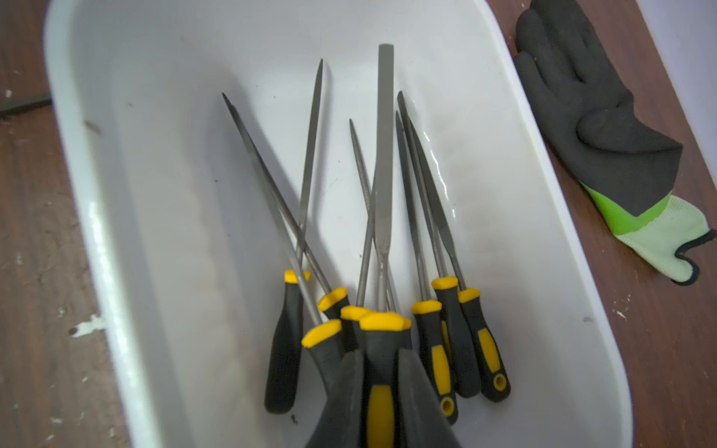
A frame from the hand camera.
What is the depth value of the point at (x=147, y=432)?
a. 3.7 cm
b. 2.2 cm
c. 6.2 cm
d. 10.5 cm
c. 6.2 cm
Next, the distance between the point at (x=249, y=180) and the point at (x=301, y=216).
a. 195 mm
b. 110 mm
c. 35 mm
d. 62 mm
c. 35 mm
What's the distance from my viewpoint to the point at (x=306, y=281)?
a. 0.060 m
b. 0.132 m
b. 0.132 m
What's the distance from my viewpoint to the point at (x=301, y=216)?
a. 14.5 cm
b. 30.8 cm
a. 14.5 cm
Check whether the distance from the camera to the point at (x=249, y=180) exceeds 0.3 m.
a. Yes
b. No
b. No
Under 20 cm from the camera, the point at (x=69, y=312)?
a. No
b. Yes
b. Yes
